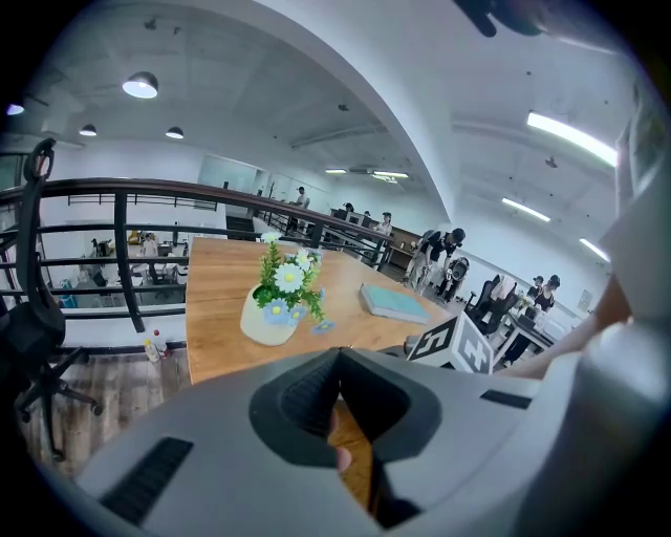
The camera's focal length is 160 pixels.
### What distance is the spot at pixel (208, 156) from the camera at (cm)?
390.3 cm

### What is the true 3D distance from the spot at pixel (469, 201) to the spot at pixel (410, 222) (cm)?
191.8 cm

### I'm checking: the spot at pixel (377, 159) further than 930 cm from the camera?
No

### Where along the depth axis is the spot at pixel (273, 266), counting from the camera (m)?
0.276 m

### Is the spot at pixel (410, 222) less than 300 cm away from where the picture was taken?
No

